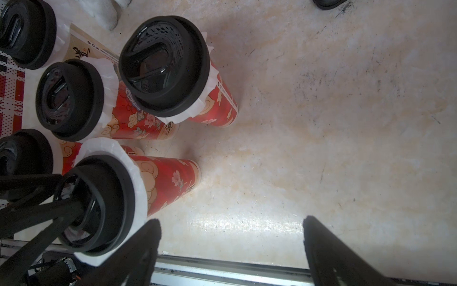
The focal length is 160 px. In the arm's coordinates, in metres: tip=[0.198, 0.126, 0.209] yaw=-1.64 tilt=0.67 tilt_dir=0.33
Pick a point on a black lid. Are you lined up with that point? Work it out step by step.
Black lid: pixel (70, 93)
Going straight down, the gripper lands at: (264, 188)
Gap right in the image ≈ -0.177 m
Gap up in the image ≈ 0.104 m
Image right, in the arm's axes = (cos(yaw), sin(yaw)) = (cos(-1.64), sin(-1.64)) = (-0.069, -0.998)
Image up, in the arm's axes = (-sin(yaw), cos(yaw)) = (0.998, -0.069)
Move = gap right × image right + gap up × image up = -0.177 × (-0.069, -0.998) + 0.104 × (0.998, -0.069) = (0.116, 0.169) m
Target = tip + move = (0.198, 0.126) + (0.116, 0.169) = (0.314, 0.295) m
Length of the move = √(0.116² + 0.169²) = 0.205 m
Lined up (within 0.02 m)? 0.205 ≥ 0.02, so no
